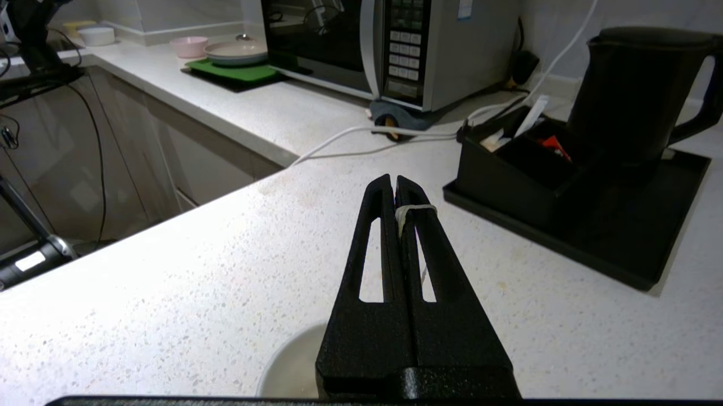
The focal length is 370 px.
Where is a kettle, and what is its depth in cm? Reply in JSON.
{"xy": [646, 58], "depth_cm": 43.1}
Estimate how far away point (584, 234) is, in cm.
41.8
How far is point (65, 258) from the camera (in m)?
0.962
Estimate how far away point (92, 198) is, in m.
1.423
